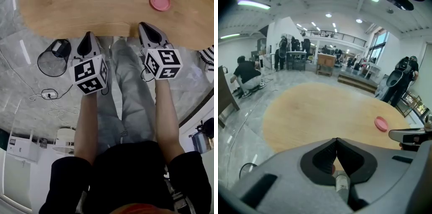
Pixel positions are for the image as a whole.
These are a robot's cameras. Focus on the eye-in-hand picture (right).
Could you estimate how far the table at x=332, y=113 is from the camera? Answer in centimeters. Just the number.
26.1
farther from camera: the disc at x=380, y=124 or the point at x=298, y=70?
point at x=298, y=70
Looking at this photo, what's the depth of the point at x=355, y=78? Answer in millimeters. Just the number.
2055
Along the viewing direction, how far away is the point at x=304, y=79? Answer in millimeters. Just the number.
1701
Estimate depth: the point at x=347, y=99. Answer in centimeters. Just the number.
35.2
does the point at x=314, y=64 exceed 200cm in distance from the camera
Yep
